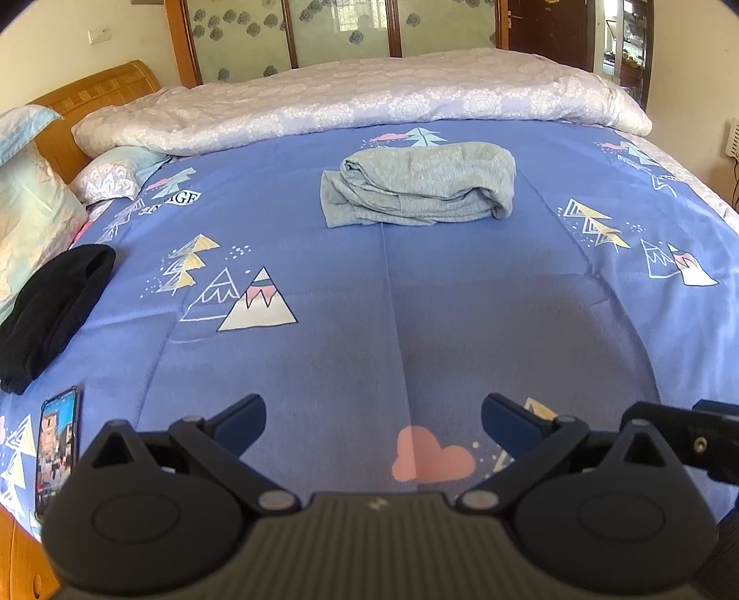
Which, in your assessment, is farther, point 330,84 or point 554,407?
point 330,84

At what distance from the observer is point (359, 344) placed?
0.298 metres

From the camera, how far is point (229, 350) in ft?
1.011

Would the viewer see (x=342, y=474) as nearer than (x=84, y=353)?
Yes

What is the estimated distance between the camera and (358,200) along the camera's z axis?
16.22 inches

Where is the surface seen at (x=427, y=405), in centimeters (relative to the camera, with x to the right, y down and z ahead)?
(3.7, 6.7, 25.0)

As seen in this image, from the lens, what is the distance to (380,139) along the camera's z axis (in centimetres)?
66.8

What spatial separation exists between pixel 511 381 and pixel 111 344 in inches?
17.37

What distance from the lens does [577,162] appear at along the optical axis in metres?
0.545

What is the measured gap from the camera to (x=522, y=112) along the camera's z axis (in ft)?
2.312

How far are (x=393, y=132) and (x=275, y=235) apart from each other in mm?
432

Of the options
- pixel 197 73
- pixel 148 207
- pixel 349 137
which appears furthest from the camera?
pixel 197 73

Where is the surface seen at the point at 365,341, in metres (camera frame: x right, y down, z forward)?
(-0.011, 0.022, 0.300)

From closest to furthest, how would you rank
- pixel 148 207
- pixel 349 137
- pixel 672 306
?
pixel 672 306
pixel 148 207
pixel 349 137

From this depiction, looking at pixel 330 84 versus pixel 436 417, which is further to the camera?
pixel 330 84

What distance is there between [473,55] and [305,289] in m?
1.249

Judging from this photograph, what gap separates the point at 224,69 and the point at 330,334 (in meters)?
2.178

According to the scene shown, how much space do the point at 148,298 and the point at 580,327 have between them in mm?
505

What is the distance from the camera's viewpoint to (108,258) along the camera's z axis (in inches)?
16.30

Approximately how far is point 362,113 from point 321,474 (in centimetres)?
78.5

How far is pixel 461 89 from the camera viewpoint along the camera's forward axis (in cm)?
70.2

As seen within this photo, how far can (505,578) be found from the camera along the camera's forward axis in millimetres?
38

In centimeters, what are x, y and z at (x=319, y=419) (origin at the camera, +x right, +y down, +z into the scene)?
(-4.4, 7.9, 25.0)
